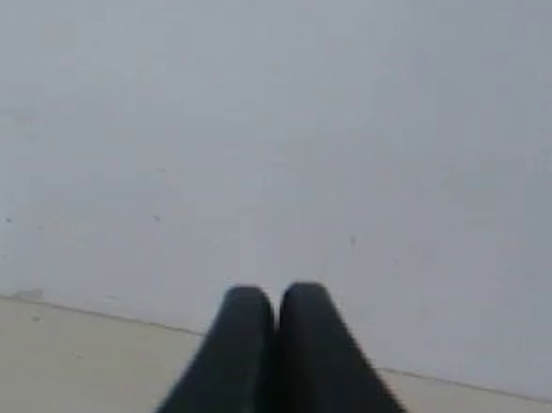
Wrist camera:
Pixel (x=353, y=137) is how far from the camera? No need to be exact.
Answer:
The range from the camera to pixel (x=353, y=137) is 55cm.
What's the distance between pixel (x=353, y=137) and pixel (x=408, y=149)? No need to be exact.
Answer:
The Euclidean distance from pixel (x=353, y=137) to pixel (x=408, y=149) measures 3cm.
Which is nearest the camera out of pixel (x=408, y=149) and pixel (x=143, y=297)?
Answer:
Of pixel (x=408, y=149) and pixel (x=143, y=297), the camera is closer to pixel (x=408, y=149).
